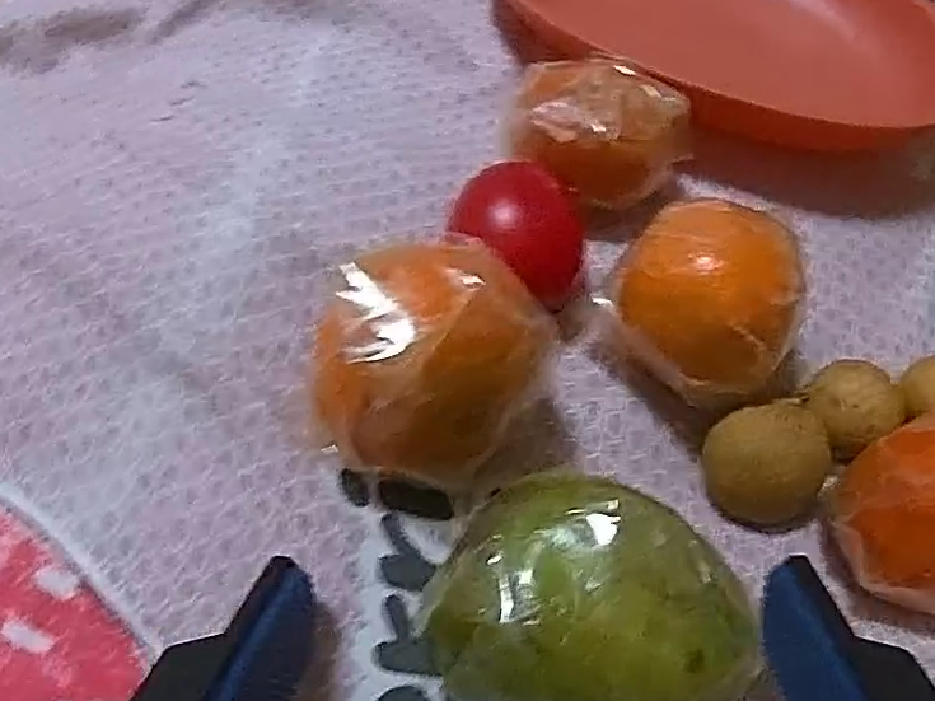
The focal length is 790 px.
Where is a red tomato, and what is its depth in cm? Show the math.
Pixel: (523, 224)
Edges: (469, 178), (582, 267)
Size in pixels = √((582 - 469)² + (267 - 178)²) = 144 px
Actual size ≈ 2.9 cm
Depth = focal length × actual size / size in pixels = 790 × 2.9 / 144 = 15.9 cm
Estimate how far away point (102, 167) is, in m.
0.161
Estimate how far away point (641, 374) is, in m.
0.160
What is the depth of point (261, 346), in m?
0.144
